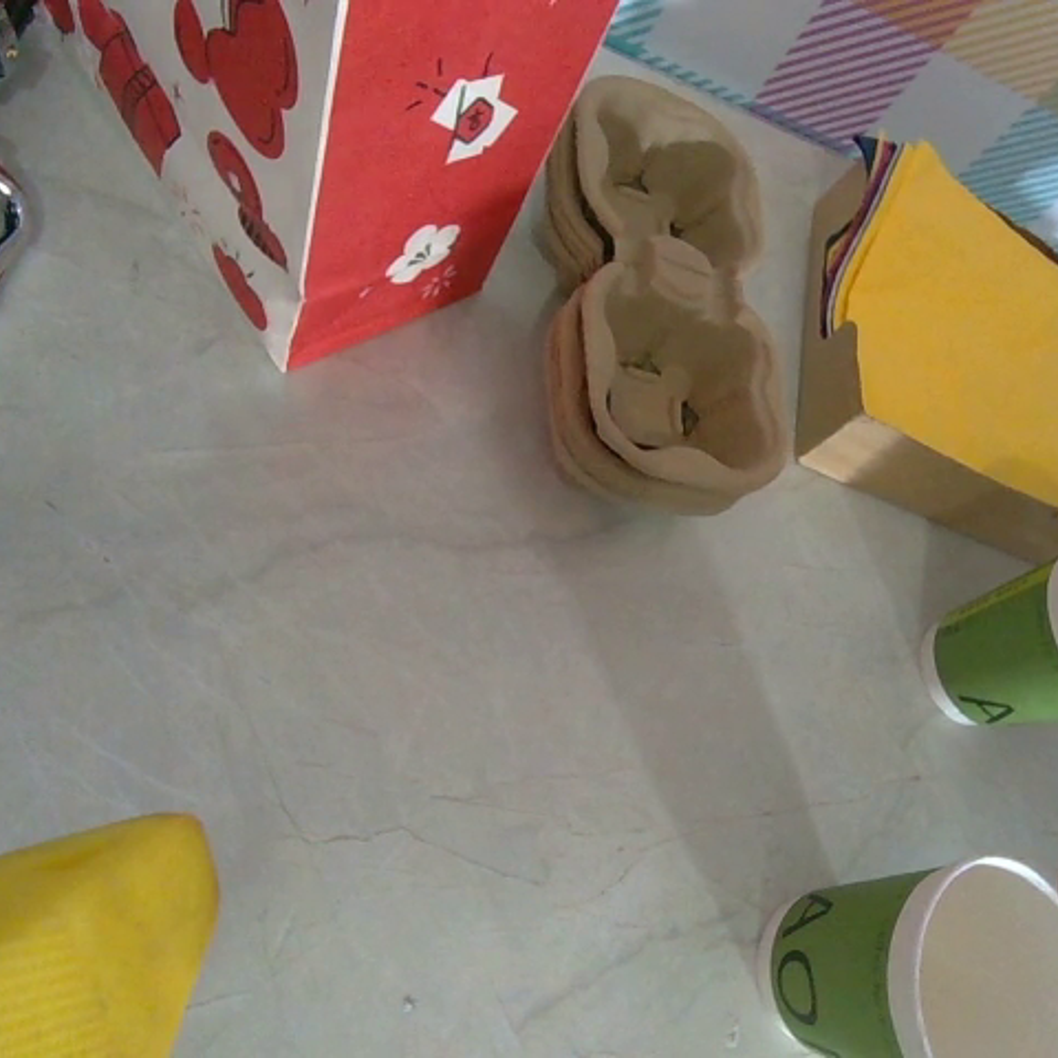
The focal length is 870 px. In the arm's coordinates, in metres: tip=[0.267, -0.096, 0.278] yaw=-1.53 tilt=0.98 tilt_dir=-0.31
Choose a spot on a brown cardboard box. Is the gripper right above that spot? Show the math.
Brown cardboard box: pixel (865, 452)
Going straight down, the gripper lands at: (291, 916)
Offset right in the picture ~ 0.253 m
Offset up in the picture ~ 0.230 m
Picture right, in the arm's axes = (cos(yaw), sin(yaw)) = (cos(-1.53), sin(-1.53)) = (0.041, -0.999)
Picture up, in the arm's axes = (-sin(yaw), cos(yaw)) = (0.999, 0.041)
Move = offset right * picture right + offset up * picture up = 0.253 * (0.041, -0.999) + 0.230 * (0.999, 0.041) = (0.240, -0.243) m
Goal = tip + move = (0.267, -0.096) + (0.240, -0.243) = (0.507, -0.339) m
Distance to move = sqrt(0.240**2 + (-0.243)**2) = 0.342 m
Lined up (within 0.02 m)? 0.342 >= 0.02, so no
